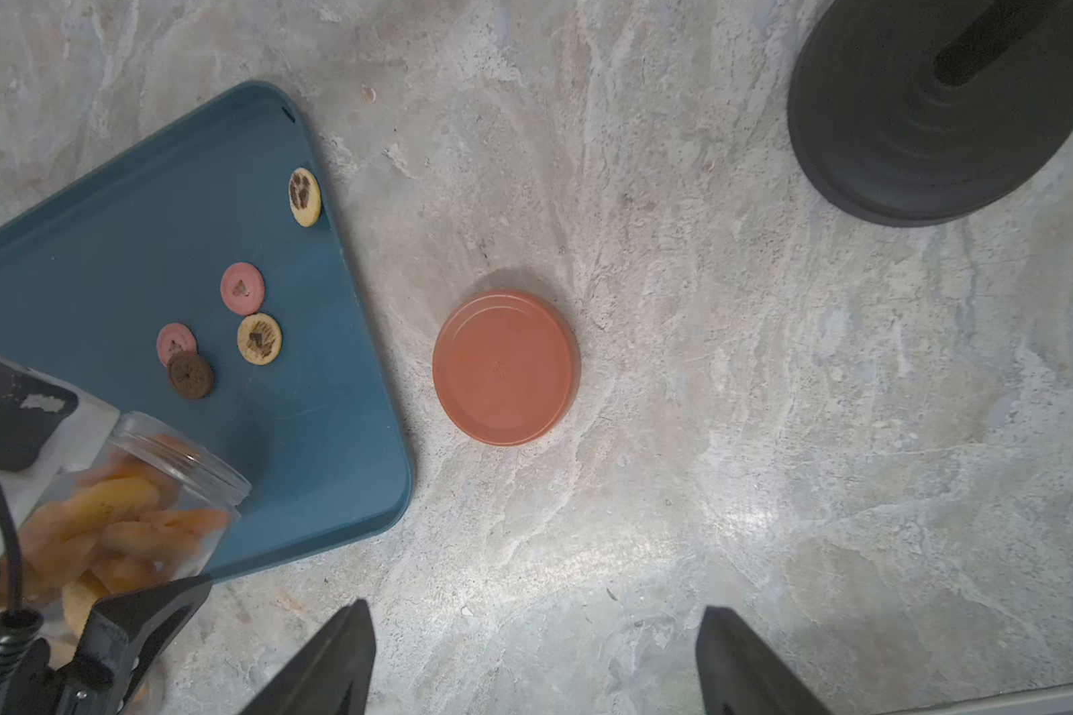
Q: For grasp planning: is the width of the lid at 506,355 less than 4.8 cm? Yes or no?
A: No.
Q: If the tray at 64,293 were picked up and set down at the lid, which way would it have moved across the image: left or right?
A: right
